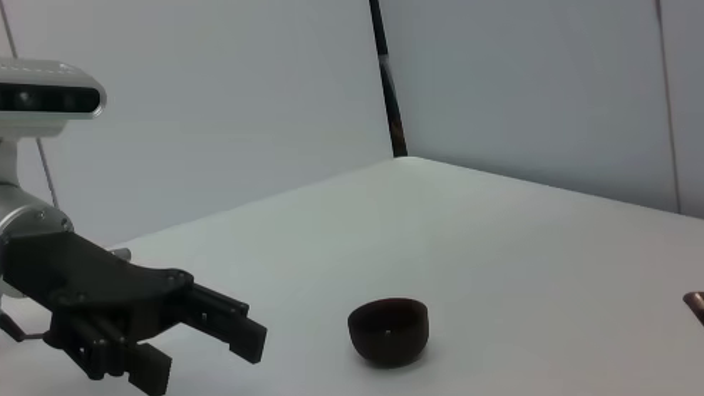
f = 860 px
[INFO] the teacup @ (x=389, y=329) breadth: 4.8 cm
[INFO] the teacup @ (x=389, y=329) range from camera: 56.4 cm
